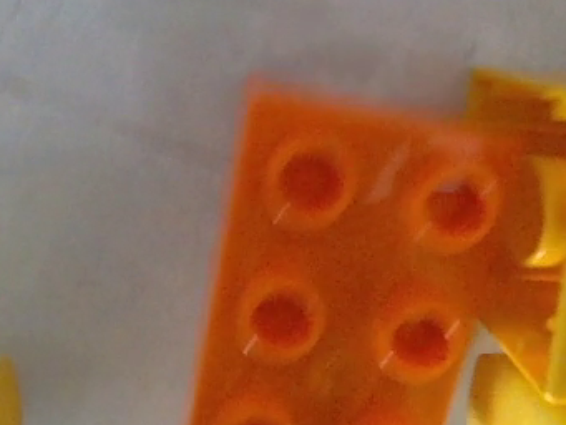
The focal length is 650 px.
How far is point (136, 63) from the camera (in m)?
0.088
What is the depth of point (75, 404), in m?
0.098
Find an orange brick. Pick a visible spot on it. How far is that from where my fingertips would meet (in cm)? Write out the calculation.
Where the fingertips would meet: pixel (243, 389), depth ≈ 9.3 cm
Orange brick: pixel (356, 256), depth ≈ 7.8 cm
Ahead = object depth - fingertip depth = 7.8 - 9.3 = -1.5 cm
Right of the fingertips ≈ 1.3 cm
Down from the fingertips ≈ -2.2 cm
Total distance = sqrt(ahead^2 + right^2 + down^2) = sqrt((-1.5)^2 + 1.3^2 + (-2.2)^2) = 3.0 cm
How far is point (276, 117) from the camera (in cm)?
7.5
